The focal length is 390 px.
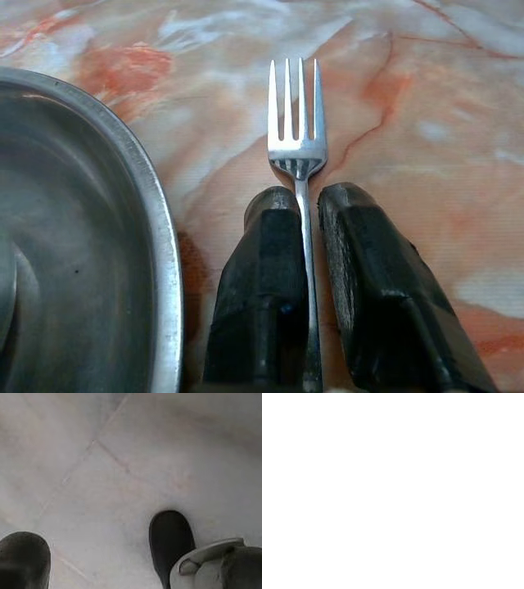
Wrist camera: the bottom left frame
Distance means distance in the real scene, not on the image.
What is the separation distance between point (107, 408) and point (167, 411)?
0.314ft

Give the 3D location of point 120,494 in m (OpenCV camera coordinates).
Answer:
(-0.019, 0.006, 0.634)

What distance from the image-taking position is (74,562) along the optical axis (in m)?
0.636

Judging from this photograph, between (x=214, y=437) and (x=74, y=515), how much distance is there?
260 mm

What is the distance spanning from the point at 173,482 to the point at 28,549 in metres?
0.555

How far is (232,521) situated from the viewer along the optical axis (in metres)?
0.635

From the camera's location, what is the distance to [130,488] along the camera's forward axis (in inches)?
24.95

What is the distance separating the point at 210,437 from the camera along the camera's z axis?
0.632 meters

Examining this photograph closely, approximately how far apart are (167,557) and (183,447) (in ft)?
0.589

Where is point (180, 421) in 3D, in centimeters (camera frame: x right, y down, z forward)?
(7.8, -11.1, 63.1)

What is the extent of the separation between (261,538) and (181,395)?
0.266 metres

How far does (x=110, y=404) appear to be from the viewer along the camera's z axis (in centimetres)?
63.0

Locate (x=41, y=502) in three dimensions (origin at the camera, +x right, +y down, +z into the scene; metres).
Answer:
(-0.149, 0.020, 0.634)

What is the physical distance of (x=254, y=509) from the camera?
24.99 inches

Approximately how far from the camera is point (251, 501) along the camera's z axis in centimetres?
63.4

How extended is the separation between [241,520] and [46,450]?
33.9cm

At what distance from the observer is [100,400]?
0.630 metres

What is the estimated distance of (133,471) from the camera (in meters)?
0.633
